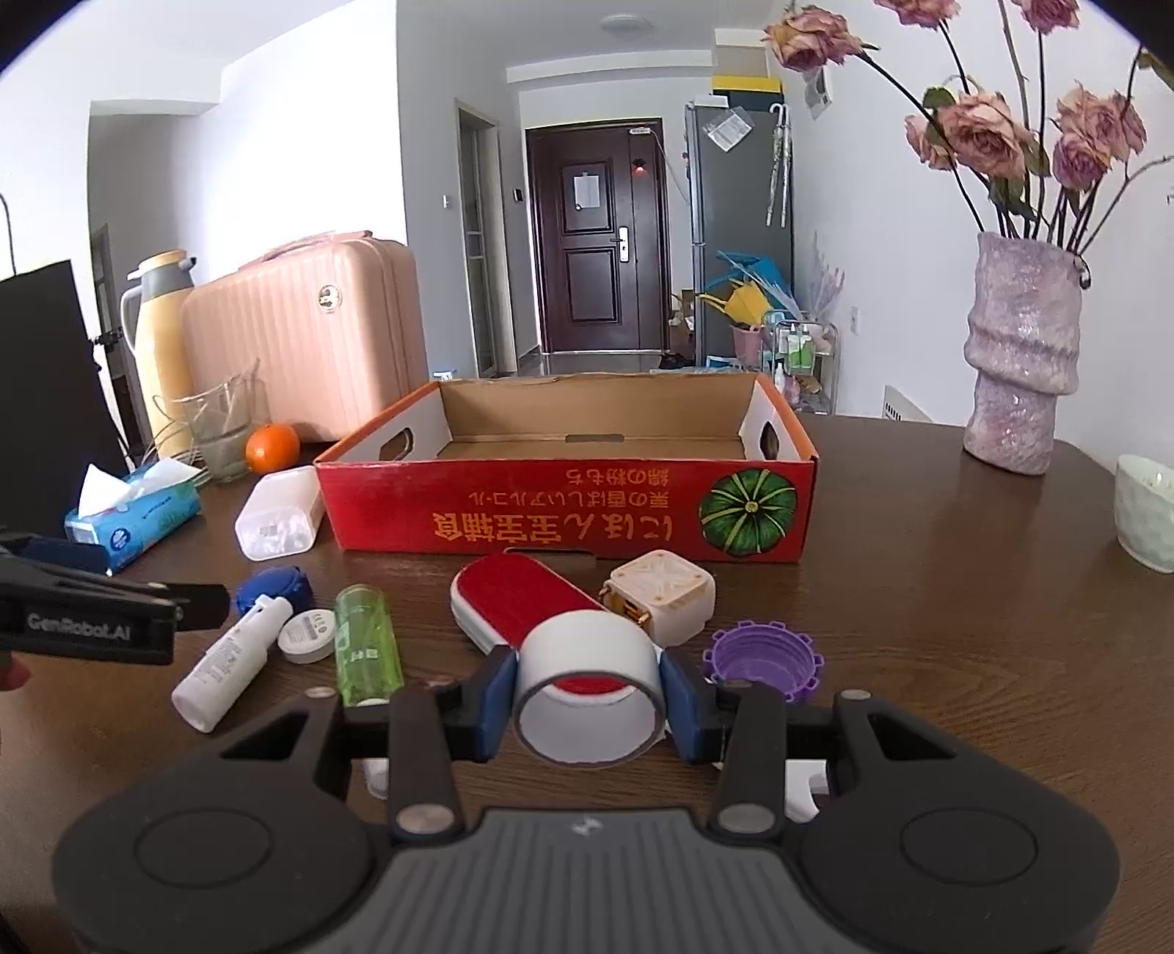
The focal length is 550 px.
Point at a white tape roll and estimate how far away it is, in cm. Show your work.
Position in the image: (601, 730)
Endpoints: (516, 687), (660, 687)
Apparent size = 660 - 516 = 144 px
Actual size ≈ 3.3 cm
Depth = focal length * actual size / apparent size = 550 * 3.3 / 144 = 12.6 cm
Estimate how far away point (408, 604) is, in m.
0.317
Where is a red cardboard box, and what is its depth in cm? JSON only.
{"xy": [609, 465], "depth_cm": 30.8}
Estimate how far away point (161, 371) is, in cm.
56.8
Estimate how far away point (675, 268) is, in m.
4.223
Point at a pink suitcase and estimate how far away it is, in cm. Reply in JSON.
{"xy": [328, 310], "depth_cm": 49.9}
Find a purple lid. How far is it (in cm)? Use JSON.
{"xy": [752, 650], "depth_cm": 23.7}
